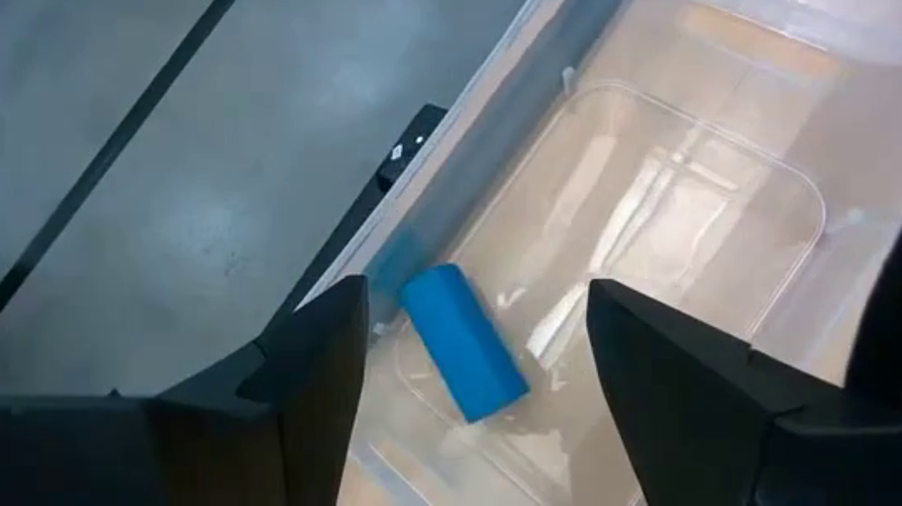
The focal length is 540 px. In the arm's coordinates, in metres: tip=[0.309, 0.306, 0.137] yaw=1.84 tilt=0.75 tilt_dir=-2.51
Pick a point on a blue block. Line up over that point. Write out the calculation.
Blue block: at (463, 343)
Spot straight below the gripper: (543, 358)
Error right in the image ≈ -0.028 m
Error up in the image ≈ 0.005 m
Image right, in the arm's axes = (cos(yaw), sin(yaw)) = (cos(1.84), sin(1.84)) = (-0.266, 0.964)
Image up, in the arm's axes = (-sin(yaw), cos(yaw)) = (-0.964, -0.266)
Move = error right × image right + error up × image up = -0.028 × (-0.266, 0.964) + 0.005 × (-0.964, -0.266) = (0.003, -0.028) m
Goal = tip + move = (0.309, 0.306) + (0.003, -0.028) = (0.312, 0.278) m
Length of the move = √(0.003² + (-0.028)²) = 0.028 m
Lined up before moving (within 0.02 m)? 0.028 ≥ 0.02, so no
